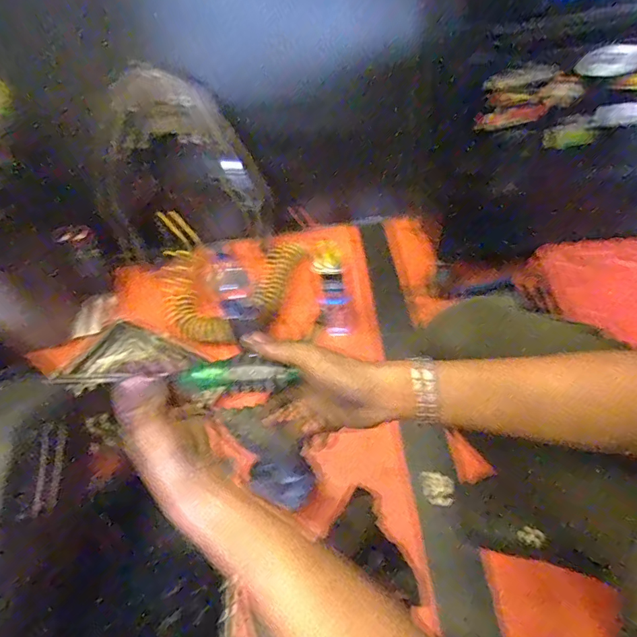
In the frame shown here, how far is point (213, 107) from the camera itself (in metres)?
0.87

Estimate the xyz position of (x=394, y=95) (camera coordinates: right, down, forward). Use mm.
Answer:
(151, -445, 847)

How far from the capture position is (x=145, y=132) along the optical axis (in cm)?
89.6

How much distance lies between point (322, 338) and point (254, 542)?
0.59 m

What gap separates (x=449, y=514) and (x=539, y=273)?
531 mm

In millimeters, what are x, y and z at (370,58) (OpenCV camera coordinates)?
(102, -515, 842)

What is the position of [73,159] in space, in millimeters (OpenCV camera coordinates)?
(-519, -337, 899)

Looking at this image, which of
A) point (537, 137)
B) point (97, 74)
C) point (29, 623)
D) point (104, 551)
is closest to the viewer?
point (29, 623)

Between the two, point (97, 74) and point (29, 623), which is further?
point (97, 74)

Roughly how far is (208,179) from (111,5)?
34.4 cm

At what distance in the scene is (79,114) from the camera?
2.811 feet

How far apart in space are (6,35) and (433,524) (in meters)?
1.13

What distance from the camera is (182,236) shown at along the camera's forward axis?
3.306 ft

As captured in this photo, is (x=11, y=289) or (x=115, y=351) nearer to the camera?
(x=11, y=289)

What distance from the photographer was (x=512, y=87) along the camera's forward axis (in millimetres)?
652

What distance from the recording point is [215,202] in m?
1.01

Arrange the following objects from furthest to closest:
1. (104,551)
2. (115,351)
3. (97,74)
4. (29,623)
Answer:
(115,351) > (97,74) > (104,551) > (29,623)

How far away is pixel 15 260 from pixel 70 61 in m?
0.40

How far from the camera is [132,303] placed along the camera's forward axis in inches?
41.71

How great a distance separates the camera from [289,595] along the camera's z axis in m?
0.35

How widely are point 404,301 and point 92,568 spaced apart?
782mm

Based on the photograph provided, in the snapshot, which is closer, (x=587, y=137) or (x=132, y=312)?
(x=587, y=137)

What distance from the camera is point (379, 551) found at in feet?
2.22
